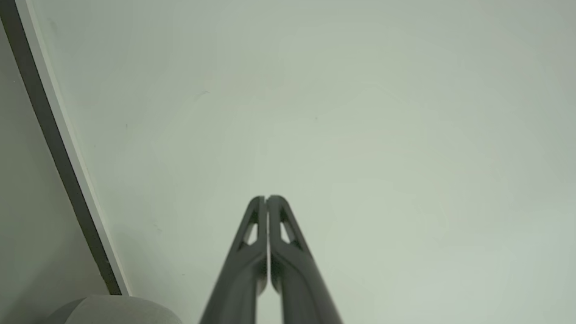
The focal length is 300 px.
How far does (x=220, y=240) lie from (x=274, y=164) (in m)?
0.281

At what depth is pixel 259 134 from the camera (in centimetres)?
66.5

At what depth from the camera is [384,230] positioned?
81.2cm

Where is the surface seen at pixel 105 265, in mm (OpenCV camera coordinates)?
(-546, 310, 819)

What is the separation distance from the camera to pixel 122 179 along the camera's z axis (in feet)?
2.283

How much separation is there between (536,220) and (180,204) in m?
0.933

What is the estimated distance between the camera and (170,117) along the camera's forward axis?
0.632 m

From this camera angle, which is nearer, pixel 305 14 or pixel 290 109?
pixel 305 14

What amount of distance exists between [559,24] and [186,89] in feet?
2.375

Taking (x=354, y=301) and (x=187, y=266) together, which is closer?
(x=187, y=266)

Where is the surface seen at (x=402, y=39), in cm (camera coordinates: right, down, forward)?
(21.4, -23.0, 59.4)

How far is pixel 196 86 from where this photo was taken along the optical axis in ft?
1.994

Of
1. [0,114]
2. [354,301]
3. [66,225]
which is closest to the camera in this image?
[0,114]

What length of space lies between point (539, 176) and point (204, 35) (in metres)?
0.829

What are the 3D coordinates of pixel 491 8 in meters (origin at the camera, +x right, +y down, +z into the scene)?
(0.368, -0.279, 0.575)

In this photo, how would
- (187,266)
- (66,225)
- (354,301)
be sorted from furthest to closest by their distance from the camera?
1. (354,301)
2. (187,266)
3. (66,225)

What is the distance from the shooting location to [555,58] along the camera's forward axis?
2.035 feet

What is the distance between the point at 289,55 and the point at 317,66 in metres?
0.060

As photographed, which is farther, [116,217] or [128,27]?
[116,217]

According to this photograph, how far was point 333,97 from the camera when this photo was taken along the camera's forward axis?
2.097ft

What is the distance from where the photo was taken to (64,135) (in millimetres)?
622

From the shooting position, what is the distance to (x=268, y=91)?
62.3 centimetres

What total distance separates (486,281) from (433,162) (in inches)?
19.37
